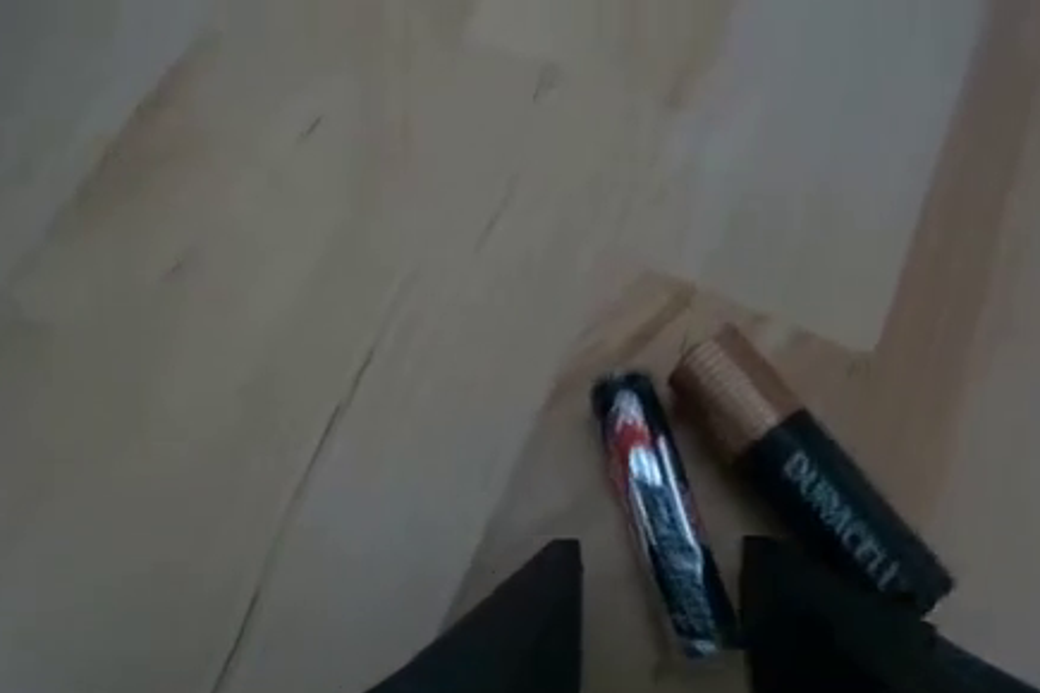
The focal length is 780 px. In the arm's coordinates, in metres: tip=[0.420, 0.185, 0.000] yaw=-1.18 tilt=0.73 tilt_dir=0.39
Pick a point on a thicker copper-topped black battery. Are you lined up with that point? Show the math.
Thicker copper-topped black battery: pixel (811, 498)
Where the gripper would land if it went straight down: (653, 567)
Error right in the image ~ 0.022 m
Error up in the image ~ 0.009 m
Image right, in the arm's axes = (cos(yaw), sin(yaw)) = (cos(-1.18), sin(-1.18)) = (0.381, -0.925)
Image up, in the arm's axes = (-sin(yaw), cos(yaw)) = (0.925, 0.381)
Move = error right * image right + error up * image up = 0.022 * (0.381, -0.925) + 0.009 * (0.925, 0.381) = (0.017, -0.017) m
Target = tip + move = (0.420, 0.185) + (0.017, -0.017) = (0.437, 0.168) m
Length of the move = sqrt(0.017**2 + (-0.017)**2) = 0.024 m
Lined up (within 0.02 m)? 0.024 >= 0.02, so no
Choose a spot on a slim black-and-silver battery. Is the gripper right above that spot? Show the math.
Slim black-and-silver battery: pixel (661, 512)
Where the gripper would land if it went straight down: (653, 567)
Error right in the image ~ 0.001 m
Error up in the image ~ 0.008 m
Image right, in the arm's axes = (cos(yaw), sin(yaw)) = (cos(-1.18), sin(-1.18)) = (0.381, -0.925)
Image up, in the arm's axes = (-sin(yaw), cos(yaw)) = (0.925, 0.381)
Move = error right * image right + error up * image up = 0.001 * (0.381, -0.925) + 0.008 * (0.925, 0.381) = (0.008, 0.002) m
Target = tip + move = (0.420, 0.185) + (0.008, 0.002) = (0.428, 0.187) m
Length of the move = sqrt(0.008**2 + 0.002**2) = 0.008 m
Lined up (within 0.02 m)? 0.008 < 0.02, so yes
